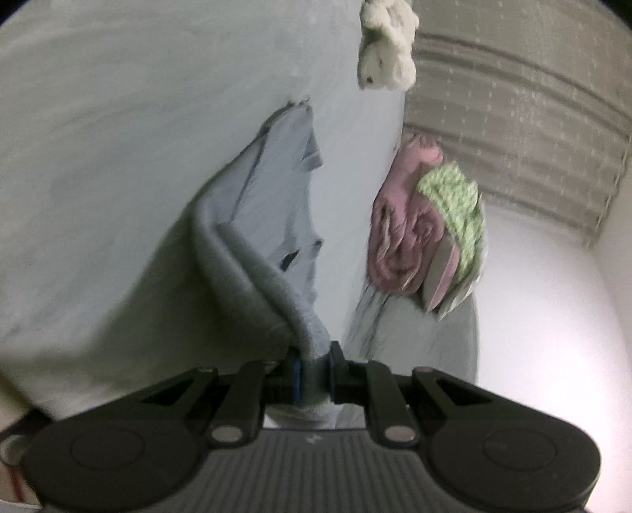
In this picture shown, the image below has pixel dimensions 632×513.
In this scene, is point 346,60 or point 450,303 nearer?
point 346,60

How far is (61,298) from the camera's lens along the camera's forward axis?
110 millimetres

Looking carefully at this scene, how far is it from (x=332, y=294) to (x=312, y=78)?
1.753ft

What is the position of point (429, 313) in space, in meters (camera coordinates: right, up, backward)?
(0.559, -0.170, -1.359)

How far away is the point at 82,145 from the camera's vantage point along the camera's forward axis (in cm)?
9.9

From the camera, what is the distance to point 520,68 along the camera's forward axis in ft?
4.47

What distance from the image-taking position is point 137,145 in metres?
0.13

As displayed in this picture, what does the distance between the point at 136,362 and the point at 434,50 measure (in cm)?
247.8

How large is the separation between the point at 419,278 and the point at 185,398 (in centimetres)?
129.0

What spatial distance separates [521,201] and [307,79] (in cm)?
263.1

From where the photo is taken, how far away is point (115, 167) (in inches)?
4.90

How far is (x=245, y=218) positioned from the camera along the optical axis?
0.25 meters

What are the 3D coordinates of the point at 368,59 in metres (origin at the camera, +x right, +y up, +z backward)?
(0.106, 0.427, -0.453)

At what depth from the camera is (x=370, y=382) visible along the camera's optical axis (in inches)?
3.47

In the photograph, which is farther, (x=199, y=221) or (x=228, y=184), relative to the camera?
(x=228, y=184)

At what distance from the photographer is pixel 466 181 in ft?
4.03

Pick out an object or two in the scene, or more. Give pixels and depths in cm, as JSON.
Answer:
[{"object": "grey sweater", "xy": [277, 205], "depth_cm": 29.8}, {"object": "bed", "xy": [118, 138], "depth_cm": 11.8}, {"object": "green patterned cloth", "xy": [458, 201], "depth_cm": 117.9}]

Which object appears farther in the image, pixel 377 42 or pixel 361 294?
pixel 361 294
